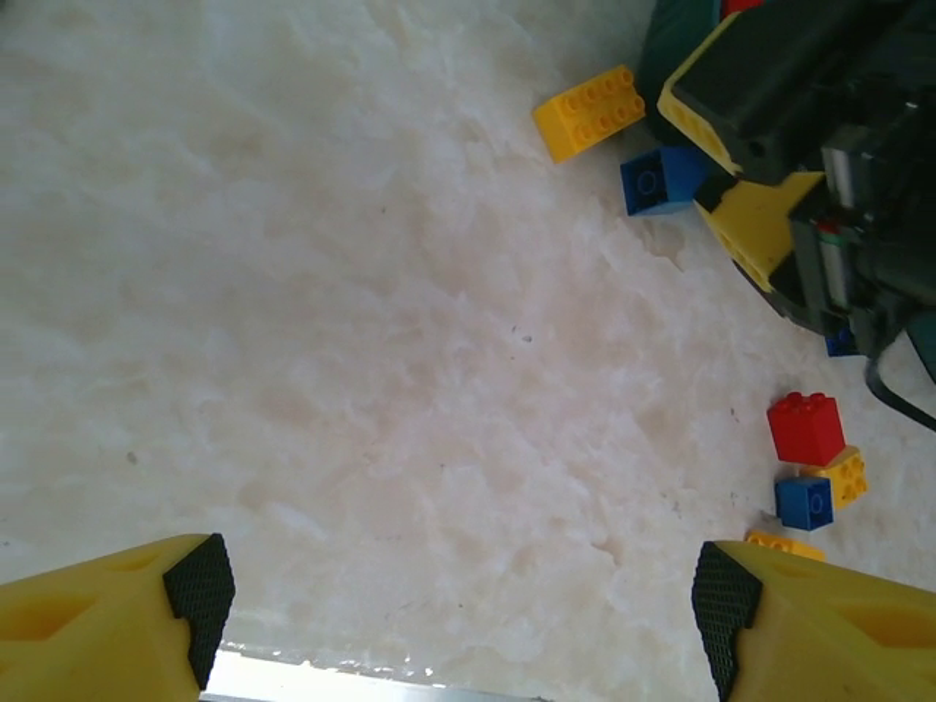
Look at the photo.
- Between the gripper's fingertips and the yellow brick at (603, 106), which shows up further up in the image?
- the yellow brick at (603, 106)
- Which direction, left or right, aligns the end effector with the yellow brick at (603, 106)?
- right
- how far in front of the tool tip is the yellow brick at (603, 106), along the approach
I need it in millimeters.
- 277 millimeters
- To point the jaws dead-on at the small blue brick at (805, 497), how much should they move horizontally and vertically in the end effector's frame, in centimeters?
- 23.3 centimeters right; 18.5 centimeters down
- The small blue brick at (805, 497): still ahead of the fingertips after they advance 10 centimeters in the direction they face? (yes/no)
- yes
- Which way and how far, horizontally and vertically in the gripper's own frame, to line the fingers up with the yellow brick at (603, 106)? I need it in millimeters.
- 77 millimeters right; 57 millimeters up
